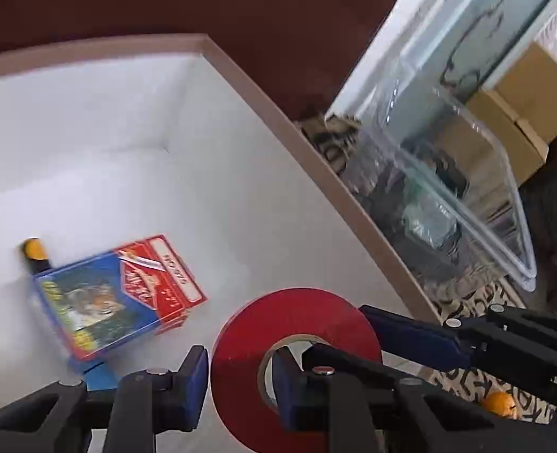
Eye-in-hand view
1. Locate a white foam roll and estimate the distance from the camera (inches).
No white foam roll visible.
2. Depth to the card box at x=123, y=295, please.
9 inches.
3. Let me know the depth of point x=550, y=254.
65 inches.
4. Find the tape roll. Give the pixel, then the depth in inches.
x=240, y=374, 5 inches
